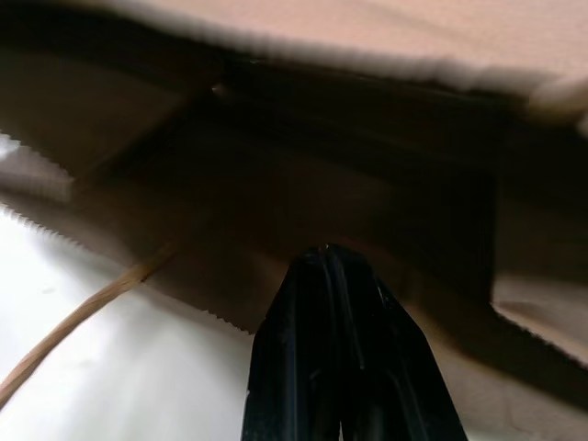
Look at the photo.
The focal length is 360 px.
From the surface at (277, 347) to the surface at (259, 352) it is 6 millimetres.
The depth of the surface at (277, 347) is 63 millimetres.
The estimated distance from the surface at (295, 266) to the surface at (279, 297) is 8 millimetres.
The straight-line distance between the surface at (350, 274) and the surface at (520, 390) is 52 millimetres.
The surface at (295, 266) is at a depth of 80 millimetres.
